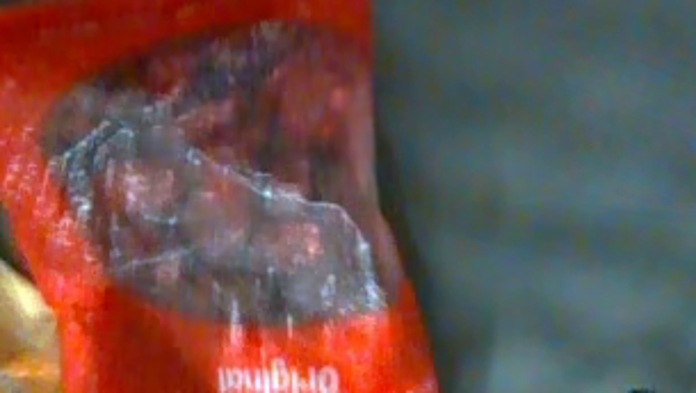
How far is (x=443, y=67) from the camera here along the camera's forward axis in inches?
8.01

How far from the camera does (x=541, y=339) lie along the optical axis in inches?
8.59

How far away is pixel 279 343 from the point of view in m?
0.182

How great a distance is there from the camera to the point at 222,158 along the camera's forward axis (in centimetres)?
17.5

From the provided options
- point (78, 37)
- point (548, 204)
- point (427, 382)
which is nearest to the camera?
point (78, 37)

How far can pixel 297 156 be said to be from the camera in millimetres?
180

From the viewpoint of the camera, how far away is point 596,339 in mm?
219

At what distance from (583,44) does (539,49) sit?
0.037 feet

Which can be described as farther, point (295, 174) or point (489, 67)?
point (489, 67)

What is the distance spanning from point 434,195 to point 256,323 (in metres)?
0.062

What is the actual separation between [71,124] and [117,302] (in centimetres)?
4.5

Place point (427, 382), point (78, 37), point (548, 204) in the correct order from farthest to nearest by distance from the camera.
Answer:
point (548, 204) → point (427, 382) → point (78, 37)

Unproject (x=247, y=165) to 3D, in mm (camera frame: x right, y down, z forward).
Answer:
(-24, -7, 177)

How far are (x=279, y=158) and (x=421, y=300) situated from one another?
6.4 cm

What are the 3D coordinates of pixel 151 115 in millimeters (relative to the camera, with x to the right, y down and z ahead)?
(-47, -19, 172)

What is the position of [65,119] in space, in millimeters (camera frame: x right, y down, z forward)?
(-68, -18, 171)

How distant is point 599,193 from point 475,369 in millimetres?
60

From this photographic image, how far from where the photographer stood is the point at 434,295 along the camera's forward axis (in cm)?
21.4

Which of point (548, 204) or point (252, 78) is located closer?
point (252, 78)

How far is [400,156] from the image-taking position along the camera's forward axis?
207 millimetres

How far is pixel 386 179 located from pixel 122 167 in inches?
2.88

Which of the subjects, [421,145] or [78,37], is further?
[421,145]

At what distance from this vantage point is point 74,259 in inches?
6.88
